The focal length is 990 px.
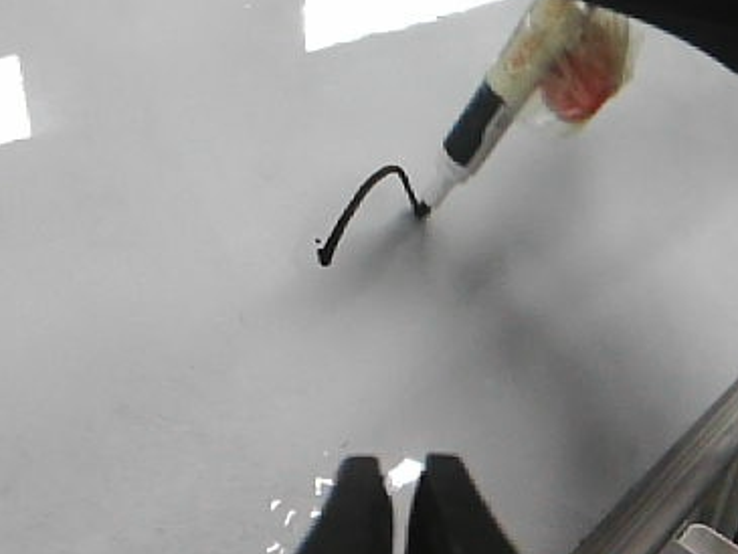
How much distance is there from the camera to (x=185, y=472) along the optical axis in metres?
0.26

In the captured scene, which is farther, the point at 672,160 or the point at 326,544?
the point at 672,160

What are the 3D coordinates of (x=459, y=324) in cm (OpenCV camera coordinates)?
(3.1, 1.6, 33.5)

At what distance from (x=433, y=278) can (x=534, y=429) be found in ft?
0.20

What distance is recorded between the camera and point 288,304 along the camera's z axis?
0.30 meters

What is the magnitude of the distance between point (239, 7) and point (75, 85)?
69mm

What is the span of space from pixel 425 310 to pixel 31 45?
14.3cm

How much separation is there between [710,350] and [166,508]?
0.25m

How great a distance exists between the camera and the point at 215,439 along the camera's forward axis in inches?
10.45

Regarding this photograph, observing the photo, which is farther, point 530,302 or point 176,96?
point 530,302

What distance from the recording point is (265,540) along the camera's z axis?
263 millimetres

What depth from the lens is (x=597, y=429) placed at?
353 mm

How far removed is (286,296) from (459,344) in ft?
0.22

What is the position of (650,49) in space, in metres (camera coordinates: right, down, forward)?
(0.136, -0.110, 0.476)

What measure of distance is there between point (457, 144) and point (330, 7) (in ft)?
0.24

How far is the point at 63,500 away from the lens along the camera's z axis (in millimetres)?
239

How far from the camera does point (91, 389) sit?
0.25m

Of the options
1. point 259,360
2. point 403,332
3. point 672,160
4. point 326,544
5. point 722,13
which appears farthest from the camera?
point 672,160

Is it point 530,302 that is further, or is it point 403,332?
point 530,302

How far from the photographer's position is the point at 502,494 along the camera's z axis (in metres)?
0.32

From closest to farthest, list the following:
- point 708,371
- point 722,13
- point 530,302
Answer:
1. point 722,13
2. point 530,302
3. point 708,371

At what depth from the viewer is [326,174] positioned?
1.062 feet

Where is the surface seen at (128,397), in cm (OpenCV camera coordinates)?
(-6.1, 3.0, 25.7)
